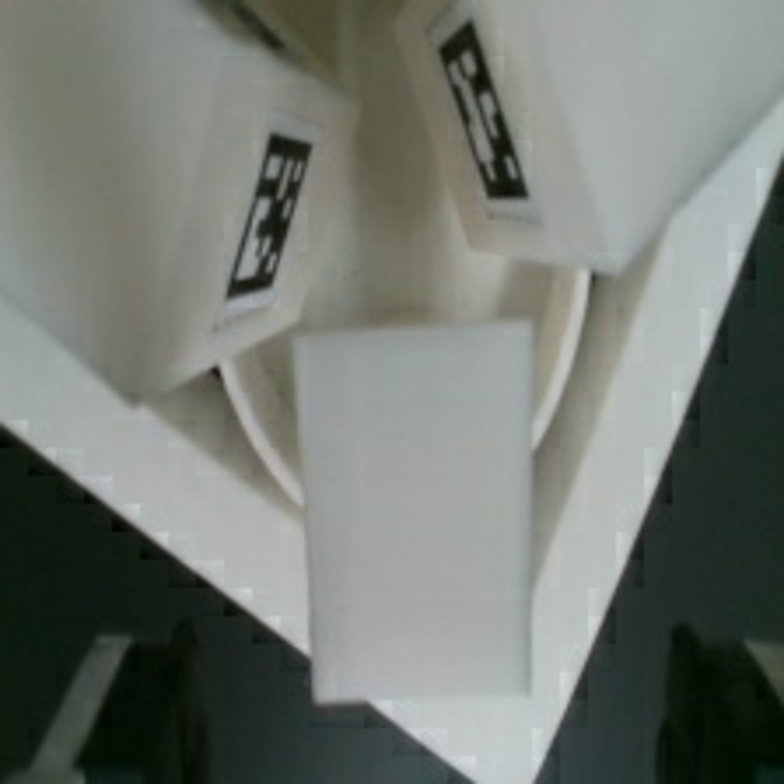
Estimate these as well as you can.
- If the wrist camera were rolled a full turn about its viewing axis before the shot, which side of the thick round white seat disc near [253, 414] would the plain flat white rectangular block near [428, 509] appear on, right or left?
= right
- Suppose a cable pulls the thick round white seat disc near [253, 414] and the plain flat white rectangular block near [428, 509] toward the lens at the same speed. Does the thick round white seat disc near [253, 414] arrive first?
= no
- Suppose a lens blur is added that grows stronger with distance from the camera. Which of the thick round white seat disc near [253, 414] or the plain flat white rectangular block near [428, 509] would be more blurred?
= the thick round white seat disc
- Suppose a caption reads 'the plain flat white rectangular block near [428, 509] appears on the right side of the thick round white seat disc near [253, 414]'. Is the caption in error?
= no
